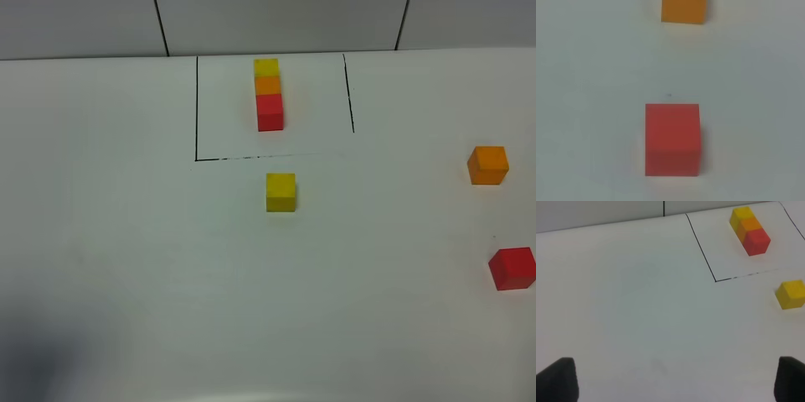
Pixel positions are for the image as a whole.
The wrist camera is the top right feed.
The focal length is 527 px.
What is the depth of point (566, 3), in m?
0.521
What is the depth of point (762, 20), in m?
0.512
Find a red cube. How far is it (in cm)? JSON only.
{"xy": [672, 139], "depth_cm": 37.2}
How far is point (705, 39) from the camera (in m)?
0.494
